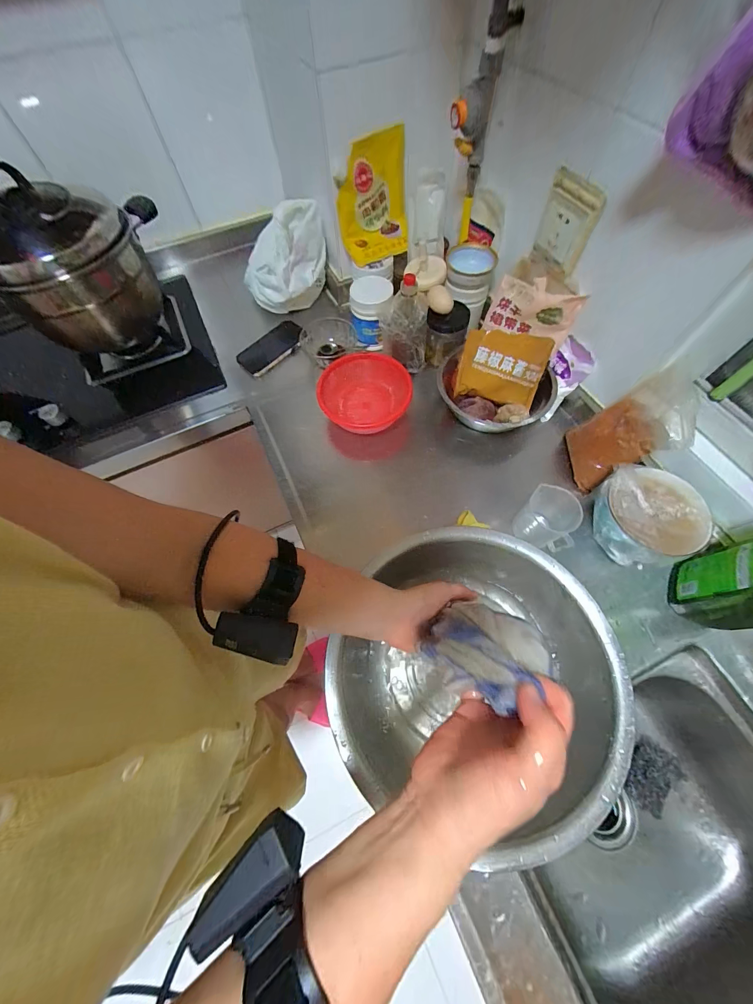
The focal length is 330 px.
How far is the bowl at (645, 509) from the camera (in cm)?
49.2
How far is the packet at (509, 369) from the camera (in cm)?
59.4
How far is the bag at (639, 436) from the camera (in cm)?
52.6
